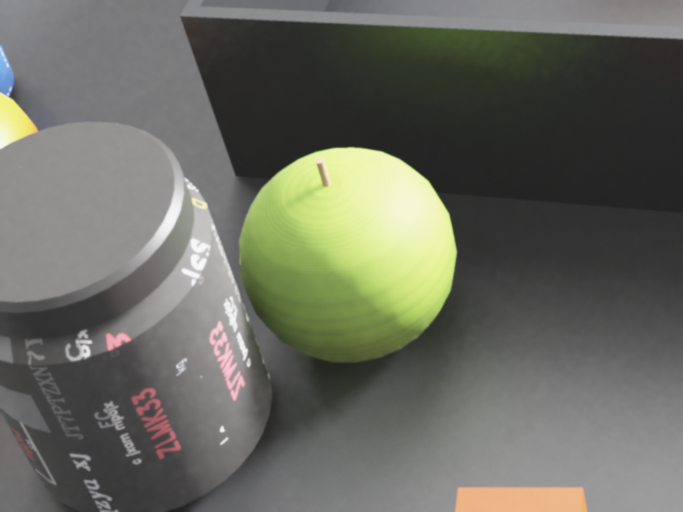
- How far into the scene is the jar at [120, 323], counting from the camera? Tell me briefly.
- 44.6cm, roughly.
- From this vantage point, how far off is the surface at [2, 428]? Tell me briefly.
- Somewhere near 54.1cm.
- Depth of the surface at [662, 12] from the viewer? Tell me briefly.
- About 61.1cm from the camera.
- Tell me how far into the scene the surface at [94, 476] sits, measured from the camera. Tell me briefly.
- Estimated at 48.3cm.
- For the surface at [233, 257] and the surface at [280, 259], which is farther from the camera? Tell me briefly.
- The surface at [233, 257] is more distant.
